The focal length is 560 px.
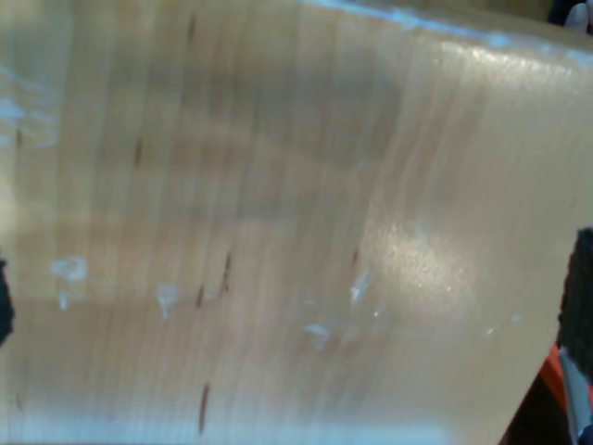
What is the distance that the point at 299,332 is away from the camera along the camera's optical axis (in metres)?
0.14

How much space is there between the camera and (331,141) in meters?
0.12

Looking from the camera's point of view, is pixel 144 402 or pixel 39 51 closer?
pixel 39 51

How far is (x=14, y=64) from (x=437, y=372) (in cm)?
12.9

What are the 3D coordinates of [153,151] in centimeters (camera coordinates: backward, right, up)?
(-11.6, -3.1, 1.4)

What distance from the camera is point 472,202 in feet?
0.44

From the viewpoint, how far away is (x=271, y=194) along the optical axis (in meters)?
0.12

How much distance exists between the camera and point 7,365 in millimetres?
135

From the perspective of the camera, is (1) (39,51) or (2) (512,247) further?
(2) (512,247)

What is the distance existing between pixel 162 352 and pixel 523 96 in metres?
0.10

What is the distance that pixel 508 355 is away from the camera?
0.531 ft

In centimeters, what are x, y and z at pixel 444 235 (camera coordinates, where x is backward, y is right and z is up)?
(-13.8, 3.4, -0.4)

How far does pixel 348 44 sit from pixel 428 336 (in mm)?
82

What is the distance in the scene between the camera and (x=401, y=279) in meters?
0.14

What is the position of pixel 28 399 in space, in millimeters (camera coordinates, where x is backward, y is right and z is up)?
(-140, -68, -44)

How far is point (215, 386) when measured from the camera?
0.488ft

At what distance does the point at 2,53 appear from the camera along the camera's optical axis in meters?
0.10

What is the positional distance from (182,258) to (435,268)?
0.06 m

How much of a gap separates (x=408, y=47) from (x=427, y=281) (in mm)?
59
